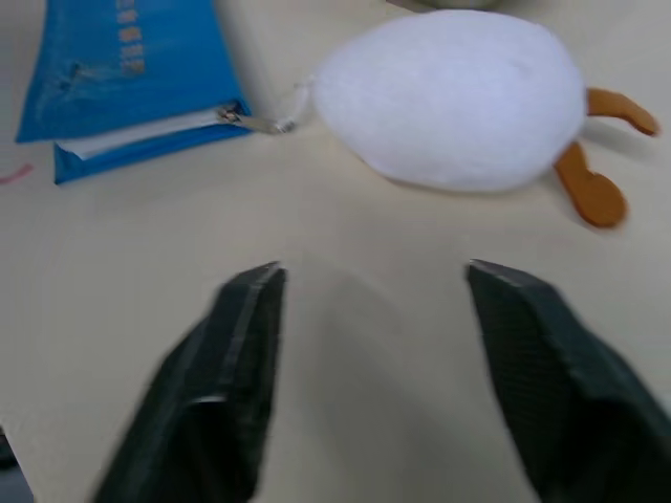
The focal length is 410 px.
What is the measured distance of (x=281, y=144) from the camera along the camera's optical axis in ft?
0.57

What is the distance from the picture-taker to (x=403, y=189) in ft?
0.50

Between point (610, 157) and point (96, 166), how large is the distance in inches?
8.09

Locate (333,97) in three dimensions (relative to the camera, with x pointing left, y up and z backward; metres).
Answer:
(0.000, 0.052, -0.145)

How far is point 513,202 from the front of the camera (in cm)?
14.6

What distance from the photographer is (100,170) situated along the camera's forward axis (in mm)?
169

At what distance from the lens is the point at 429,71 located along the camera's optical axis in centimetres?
12.8

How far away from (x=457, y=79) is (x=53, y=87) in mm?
184

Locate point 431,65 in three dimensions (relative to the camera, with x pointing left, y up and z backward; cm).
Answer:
(-3.1, 5.7, -12.9)

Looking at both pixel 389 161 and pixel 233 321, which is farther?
pixel 389 161

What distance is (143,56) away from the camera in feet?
0.65

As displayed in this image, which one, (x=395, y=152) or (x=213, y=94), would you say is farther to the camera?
(x=213, y=94)

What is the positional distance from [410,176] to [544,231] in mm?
49

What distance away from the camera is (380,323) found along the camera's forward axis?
119 millimetres

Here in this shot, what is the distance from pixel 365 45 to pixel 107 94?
120mm

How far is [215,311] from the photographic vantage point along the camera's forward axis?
0.230 feet

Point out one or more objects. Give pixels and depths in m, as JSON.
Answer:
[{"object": "pack", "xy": [127, 74], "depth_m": 0.190}]

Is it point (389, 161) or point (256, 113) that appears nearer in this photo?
point (389, 161)
